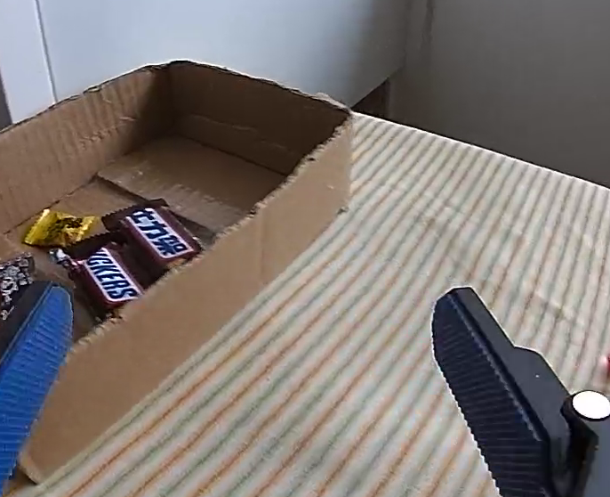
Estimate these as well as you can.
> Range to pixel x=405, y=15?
around 78 centimeters
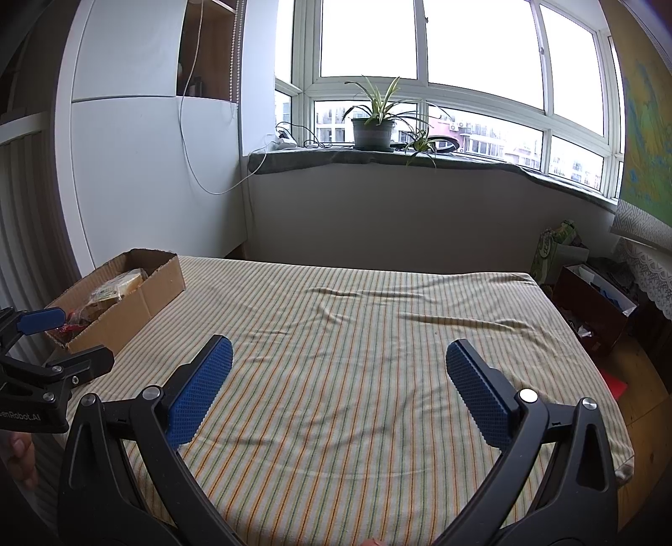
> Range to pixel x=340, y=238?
around 87 centimeters
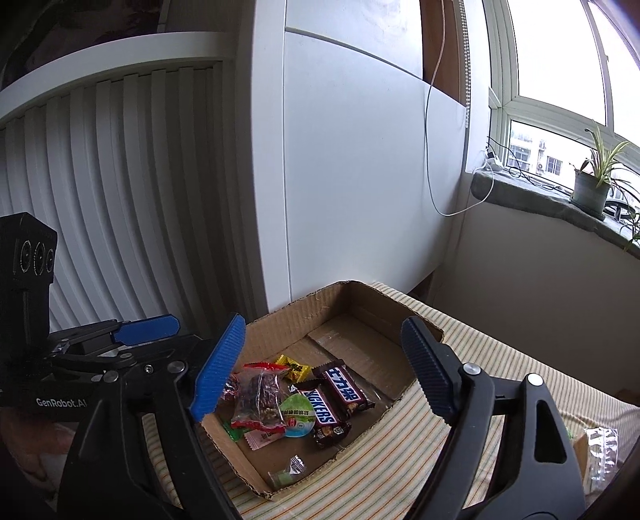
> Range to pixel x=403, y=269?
around 56 centimeters
